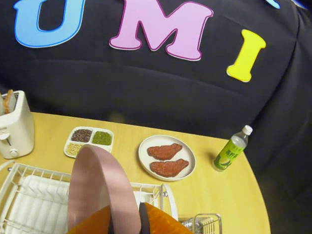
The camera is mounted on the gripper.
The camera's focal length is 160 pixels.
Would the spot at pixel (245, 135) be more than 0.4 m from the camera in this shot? yes
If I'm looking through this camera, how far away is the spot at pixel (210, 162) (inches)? 23.2 in
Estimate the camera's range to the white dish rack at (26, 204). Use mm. 264 mm
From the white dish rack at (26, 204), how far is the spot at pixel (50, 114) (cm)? 45.7 cm
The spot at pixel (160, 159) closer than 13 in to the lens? no
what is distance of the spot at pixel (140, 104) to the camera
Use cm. 70.7 cm
